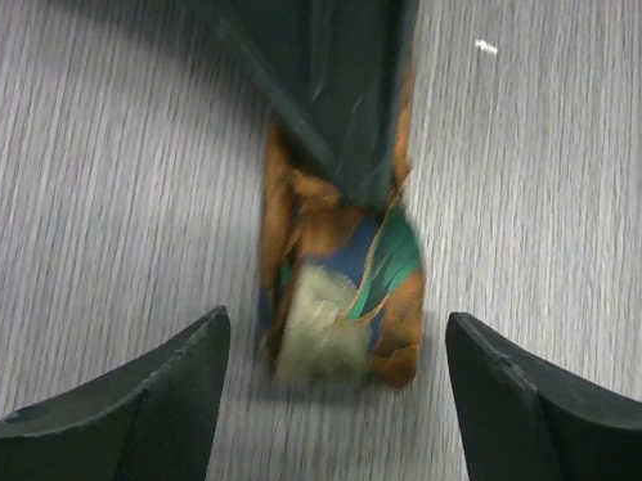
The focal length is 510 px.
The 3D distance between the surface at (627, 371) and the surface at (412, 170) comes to 10.2 centimeters.
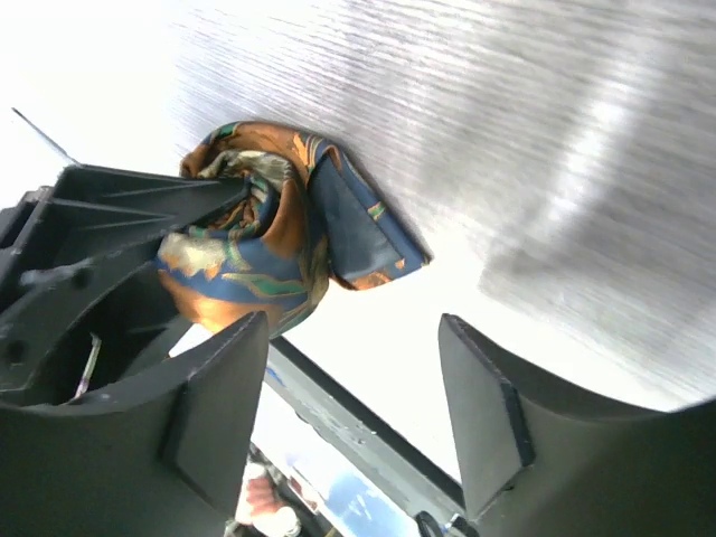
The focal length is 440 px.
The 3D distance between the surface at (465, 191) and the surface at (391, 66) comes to 4.4 centimeters.
